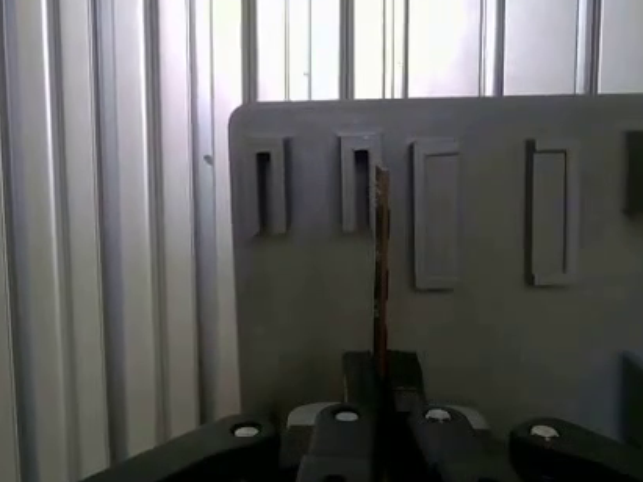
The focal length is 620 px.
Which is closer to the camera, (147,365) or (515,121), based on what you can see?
(515,121)

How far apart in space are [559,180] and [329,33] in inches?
4.27

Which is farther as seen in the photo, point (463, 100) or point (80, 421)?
point (80, 421)

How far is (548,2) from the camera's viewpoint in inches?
9.57

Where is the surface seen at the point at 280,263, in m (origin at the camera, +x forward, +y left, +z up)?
(0.252, 0.016, -0.009)

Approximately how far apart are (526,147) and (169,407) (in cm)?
18.5

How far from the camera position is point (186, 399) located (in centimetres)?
27.1

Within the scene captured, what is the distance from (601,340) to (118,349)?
20.4cm

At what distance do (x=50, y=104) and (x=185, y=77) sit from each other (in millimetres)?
57

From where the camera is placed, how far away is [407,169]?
0.243 m

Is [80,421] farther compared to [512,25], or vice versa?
[80,421]

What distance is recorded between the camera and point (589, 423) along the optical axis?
0.863 ft

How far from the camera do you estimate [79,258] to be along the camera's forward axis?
10.30 inches

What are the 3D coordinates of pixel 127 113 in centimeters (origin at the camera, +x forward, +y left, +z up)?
(25.2, 8.0, 5.2)

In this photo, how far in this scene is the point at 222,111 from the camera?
251mm

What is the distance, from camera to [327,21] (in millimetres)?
245

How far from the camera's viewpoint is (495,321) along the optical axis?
0.839ft
